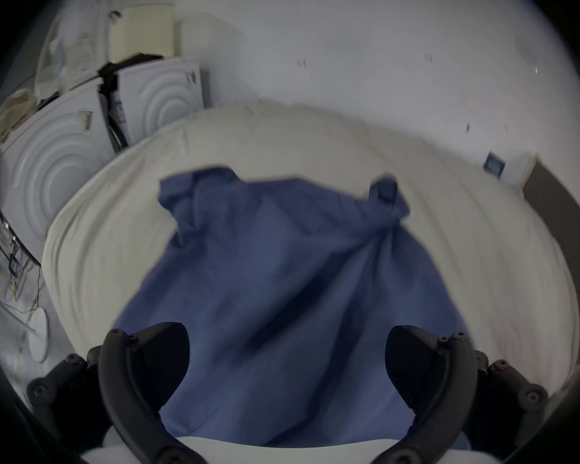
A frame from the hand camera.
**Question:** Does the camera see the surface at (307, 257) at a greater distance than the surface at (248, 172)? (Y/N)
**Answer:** N

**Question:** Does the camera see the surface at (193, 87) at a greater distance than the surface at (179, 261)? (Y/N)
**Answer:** Y

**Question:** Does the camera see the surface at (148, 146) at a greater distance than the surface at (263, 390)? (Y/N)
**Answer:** Y

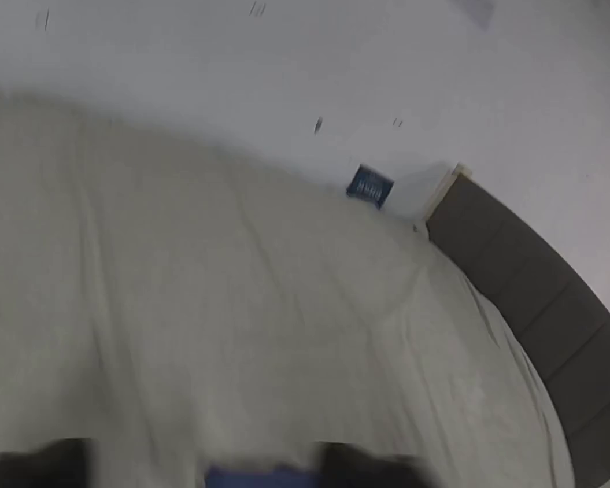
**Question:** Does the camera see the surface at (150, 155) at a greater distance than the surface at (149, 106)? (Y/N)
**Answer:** N

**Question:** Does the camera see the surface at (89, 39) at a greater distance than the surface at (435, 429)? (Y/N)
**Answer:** Y

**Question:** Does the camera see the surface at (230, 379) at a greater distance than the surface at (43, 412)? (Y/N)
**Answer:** Y

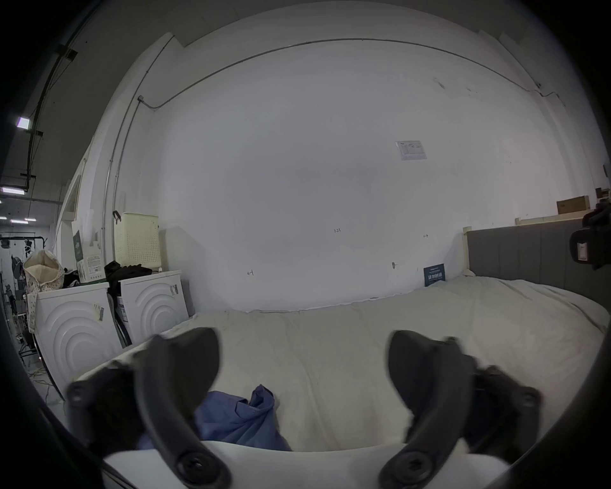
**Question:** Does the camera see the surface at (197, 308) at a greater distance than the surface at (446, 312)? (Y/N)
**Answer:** Y

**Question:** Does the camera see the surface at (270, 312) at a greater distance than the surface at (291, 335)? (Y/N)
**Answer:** Y

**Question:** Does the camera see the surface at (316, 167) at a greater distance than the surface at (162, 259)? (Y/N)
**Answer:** N

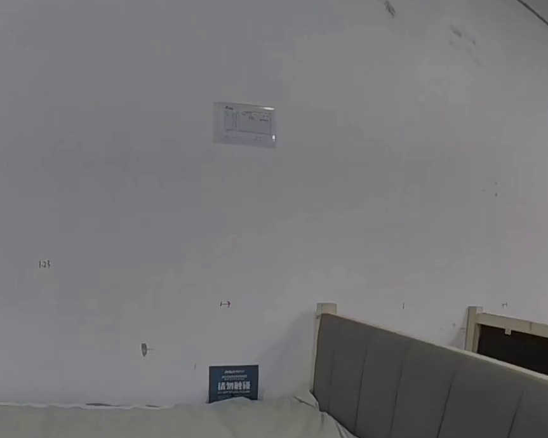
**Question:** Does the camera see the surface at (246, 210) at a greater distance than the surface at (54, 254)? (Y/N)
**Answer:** Y

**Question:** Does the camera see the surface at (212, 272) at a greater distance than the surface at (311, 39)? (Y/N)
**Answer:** N

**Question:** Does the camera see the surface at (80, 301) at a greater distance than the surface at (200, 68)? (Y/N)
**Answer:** N

